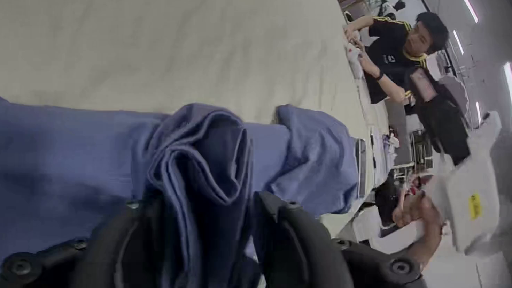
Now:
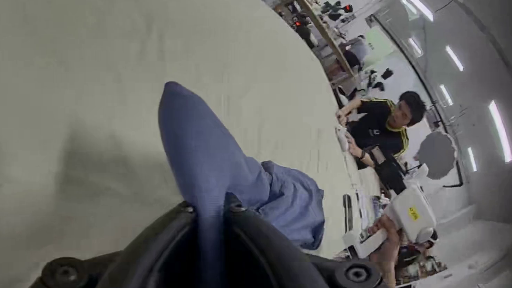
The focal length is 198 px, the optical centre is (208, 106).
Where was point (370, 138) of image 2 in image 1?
[385, 65]
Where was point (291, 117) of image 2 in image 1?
[275, 14]
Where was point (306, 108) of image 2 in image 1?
[304, 11]
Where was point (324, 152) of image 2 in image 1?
[333, 77]
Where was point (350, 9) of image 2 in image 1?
out of view
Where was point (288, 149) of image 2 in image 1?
[265, 64]
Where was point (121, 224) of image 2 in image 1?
out of view
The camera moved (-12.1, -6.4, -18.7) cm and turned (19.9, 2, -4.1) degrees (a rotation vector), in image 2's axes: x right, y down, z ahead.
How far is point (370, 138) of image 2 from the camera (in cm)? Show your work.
In image 1: (385, 65)
Lens distortion: too large to triangulate
Depth ≈ 104.5 cm
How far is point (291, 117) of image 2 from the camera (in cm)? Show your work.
In image 1: (275, 14)
Lens distortion: too large to triangulate
Depth ≈ 50.9 cm
